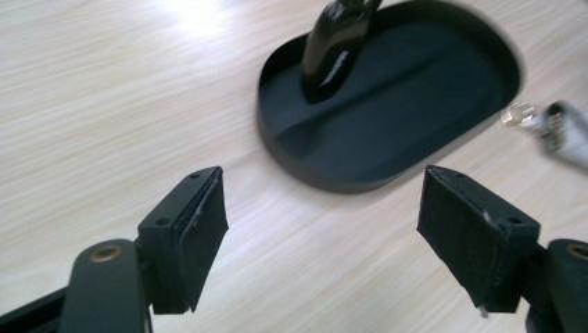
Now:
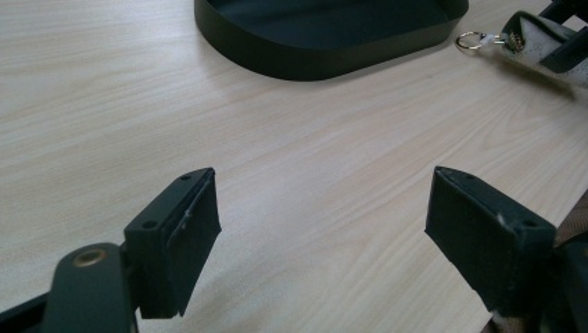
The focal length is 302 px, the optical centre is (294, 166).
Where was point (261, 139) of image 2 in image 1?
[324, 269]
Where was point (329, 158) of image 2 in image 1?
[382, 283]
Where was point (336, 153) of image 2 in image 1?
[388, 276]
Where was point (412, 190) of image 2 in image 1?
[454, 310]
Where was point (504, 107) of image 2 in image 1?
[548, 197]
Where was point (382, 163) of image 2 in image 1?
[428, 282]
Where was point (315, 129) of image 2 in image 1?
[369, 251]
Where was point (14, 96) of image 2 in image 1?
hidden
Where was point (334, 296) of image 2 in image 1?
out of view
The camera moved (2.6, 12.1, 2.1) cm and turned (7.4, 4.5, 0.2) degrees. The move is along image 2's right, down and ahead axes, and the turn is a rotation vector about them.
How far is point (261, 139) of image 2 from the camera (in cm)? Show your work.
Same point in image 1: (324, 269)
Lens distortion: small
Corrected for the turn = (324, 269) rotated by (-7.4, -4.5, -0.2) degrees = (302, 314)
Shift in y = 314 - 139 = 175 px
Pixels from centre = 314 - 166 = 148 px
Depth = (focal length × move down - pixels from centre × move ahead) / shift = (302 × 12.1 - 148 × 2.1) / 175 = (3654.2 - 310.8) / 175 = 3343.4 / 175 = 19.1 cm
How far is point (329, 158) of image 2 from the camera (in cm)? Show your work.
Same point in image 1: (382, 283)
Lens distortion: small
Corrected for the turn = (382, 283) rotated by (-7.4, -4.5, -0.2) degrees = (362, 327)
Shift in y = 327 - 158 = 169 px
Pixels from centre = 327 - 166 = 161 px
Depth = (focal length × move down - pixels from centre × move ahead) / shift = (302 × 12.1 - 161 × 2.1) / 169 = (3654.2 - 338.1) / 169 = 3316.1 / 169 = 19.6 cm
